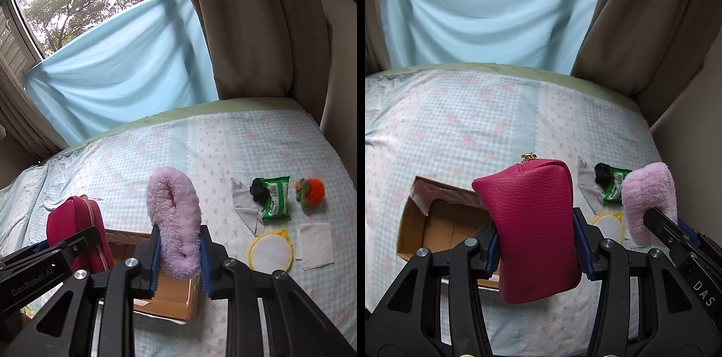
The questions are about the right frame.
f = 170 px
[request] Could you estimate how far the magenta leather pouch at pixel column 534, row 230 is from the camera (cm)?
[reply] 9.2
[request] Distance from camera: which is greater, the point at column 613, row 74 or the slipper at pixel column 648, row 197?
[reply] point at column 613, row 74
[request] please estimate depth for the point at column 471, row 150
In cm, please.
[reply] 43.8
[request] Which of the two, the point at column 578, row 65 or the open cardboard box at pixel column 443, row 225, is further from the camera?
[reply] point at column 578, row 65
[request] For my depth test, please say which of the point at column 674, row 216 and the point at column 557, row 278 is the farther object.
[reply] point at column 674, row 216
